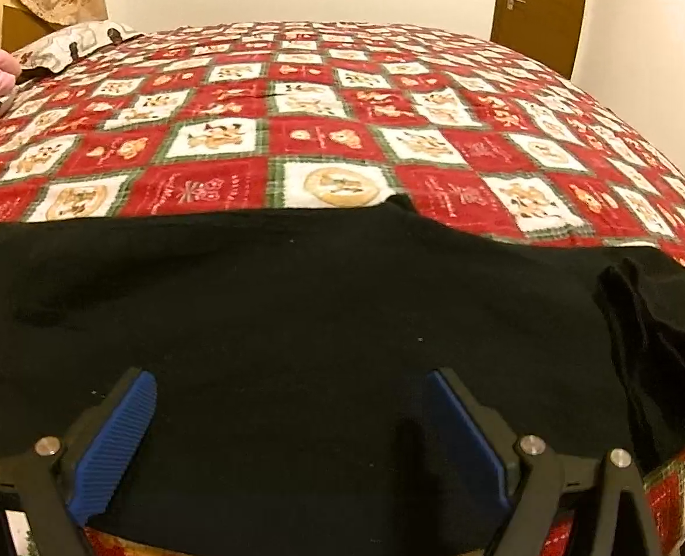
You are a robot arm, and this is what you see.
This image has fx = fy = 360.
- From the camera's point of view, which is nearer: the pillow or pixel (420, 422)?
= pixel (420, 422)
- If you stretched a string from pixel (476, 313) straight to pixel (335, 435), how long would it be? Use millimetres. Leave out the unit.
= 90
- Distance from camera to pixel (582, 351): does it exceed 400 mm? Return a boolean.
= false
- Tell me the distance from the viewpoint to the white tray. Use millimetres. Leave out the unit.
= no white tray in this image
